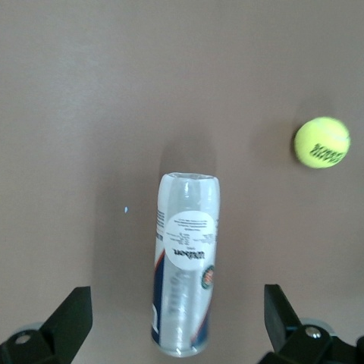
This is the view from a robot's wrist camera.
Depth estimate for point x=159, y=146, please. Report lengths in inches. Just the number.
15
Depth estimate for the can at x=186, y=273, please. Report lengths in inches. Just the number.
13
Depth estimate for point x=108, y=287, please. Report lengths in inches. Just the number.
15
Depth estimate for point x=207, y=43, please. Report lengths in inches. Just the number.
15
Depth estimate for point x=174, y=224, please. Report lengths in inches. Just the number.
13
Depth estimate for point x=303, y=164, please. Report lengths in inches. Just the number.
17
